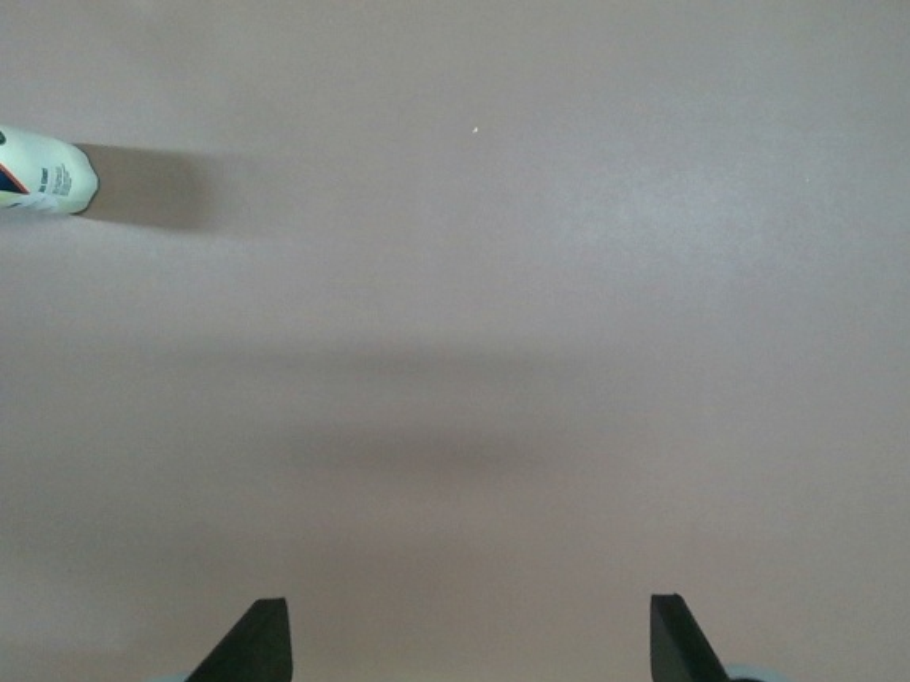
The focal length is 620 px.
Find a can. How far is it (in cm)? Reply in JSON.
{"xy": [43, 173], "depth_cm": 55.4}
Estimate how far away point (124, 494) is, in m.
0.686
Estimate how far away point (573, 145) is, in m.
0.578
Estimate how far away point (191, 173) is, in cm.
61.8
